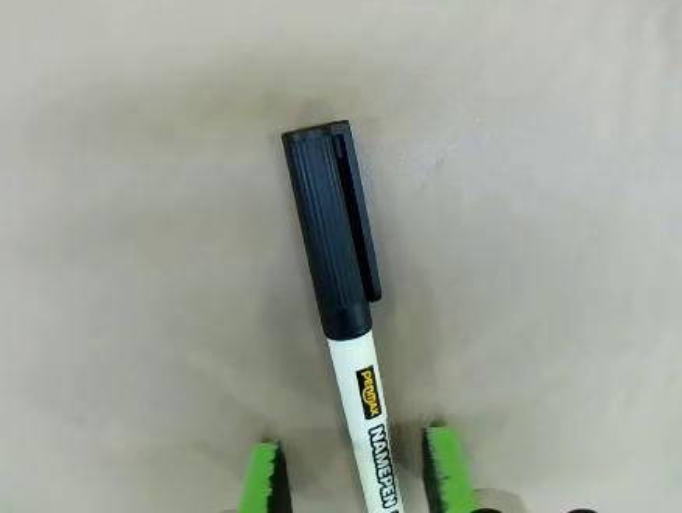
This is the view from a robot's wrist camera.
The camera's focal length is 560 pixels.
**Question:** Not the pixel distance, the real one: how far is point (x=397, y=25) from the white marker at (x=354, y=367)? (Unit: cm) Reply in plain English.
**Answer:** They're about 8.4 centimeters apart.

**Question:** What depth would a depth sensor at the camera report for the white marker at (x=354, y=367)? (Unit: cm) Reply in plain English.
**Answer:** The depth is 13.9 centimeters.

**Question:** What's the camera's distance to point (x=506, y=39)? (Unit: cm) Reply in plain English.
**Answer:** It's roughly 12.8 centimeters from the lens.

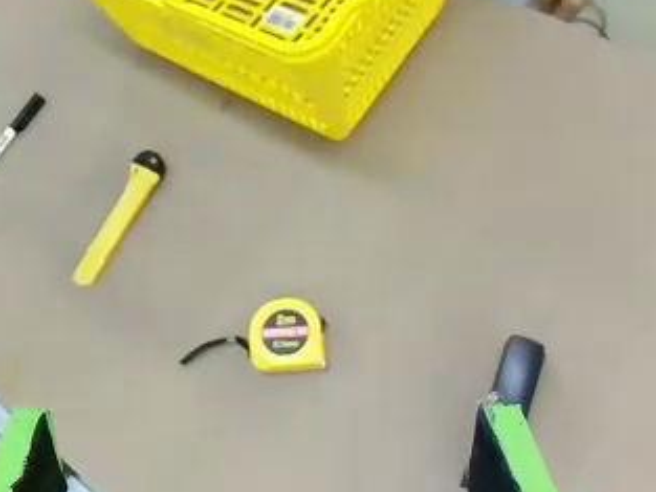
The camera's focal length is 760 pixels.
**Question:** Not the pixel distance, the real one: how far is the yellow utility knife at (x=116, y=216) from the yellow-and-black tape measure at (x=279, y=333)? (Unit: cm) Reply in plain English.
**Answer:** They're about 20.4 centimeters apart.

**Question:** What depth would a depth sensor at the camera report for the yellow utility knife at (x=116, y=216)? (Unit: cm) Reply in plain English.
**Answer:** The depth is 69.1 centimeters.

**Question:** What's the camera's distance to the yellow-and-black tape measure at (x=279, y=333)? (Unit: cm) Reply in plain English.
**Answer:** It's roughly 60.7 centimeters from the lens.

